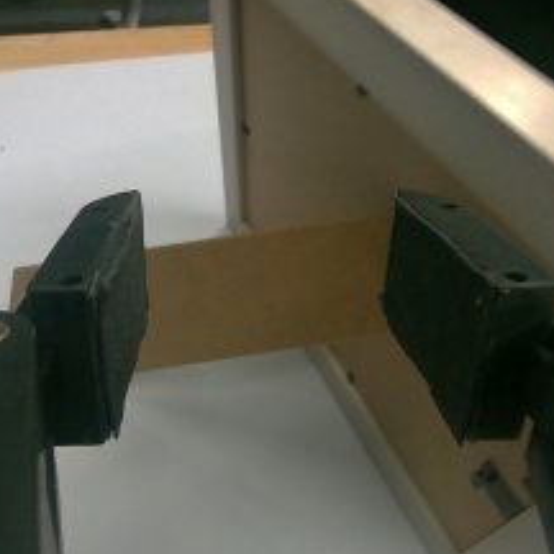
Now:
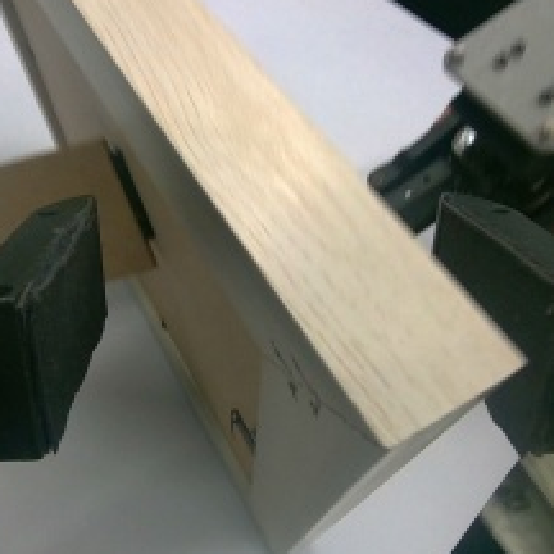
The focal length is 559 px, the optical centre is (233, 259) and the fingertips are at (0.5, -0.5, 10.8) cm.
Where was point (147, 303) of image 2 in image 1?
[333, 361]
